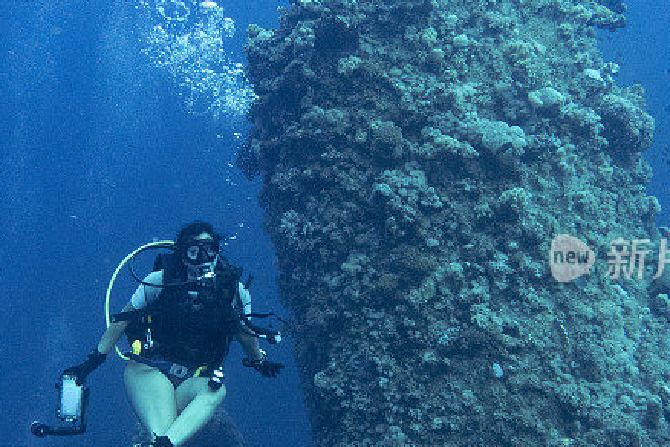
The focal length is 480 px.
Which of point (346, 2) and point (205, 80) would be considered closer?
point (346, 2)

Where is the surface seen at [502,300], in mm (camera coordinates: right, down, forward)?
(2192, 1066, 6736)

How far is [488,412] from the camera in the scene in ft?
18.5

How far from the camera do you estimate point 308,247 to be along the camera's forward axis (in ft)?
23.7

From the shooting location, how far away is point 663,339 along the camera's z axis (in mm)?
8787

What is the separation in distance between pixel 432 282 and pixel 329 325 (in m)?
1.50

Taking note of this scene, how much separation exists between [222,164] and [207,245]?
61761 millimetres

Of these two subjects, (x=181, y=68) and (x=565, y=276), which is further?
(x=181, y=68)

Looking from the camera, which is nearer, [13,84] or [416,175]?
[416,175]

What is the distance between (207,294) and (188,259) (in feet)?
1.38

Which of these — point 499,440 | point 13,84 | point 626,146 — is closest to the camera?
point 499,440

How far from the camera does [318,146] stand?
767 cm

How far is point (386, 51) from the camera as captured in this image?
346 inches

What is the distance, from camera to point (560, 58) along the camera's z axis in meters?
11.3

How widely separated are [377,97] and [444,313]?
373cm

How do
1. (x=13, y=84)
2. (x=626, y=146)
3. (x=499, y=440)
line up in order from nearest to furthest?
(x=499, y=440), (x=626, y=146), (x=13, y=84)

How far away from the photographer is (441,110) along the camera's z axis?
8290 millimetres

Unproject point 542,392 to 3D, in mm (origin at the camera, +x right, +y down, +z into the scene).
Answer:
(2417, 2038, 5946)

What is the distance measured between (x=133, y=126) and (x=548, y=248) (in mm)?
79371

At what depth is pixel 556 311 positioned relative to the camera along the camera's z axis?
6.97 metres

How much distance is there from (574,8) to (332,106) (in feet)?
24.6

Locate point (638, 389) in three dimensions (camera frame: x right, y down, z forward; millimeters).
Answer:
(3994, 2253, 6844)

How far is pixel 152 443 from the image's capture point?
3.95m
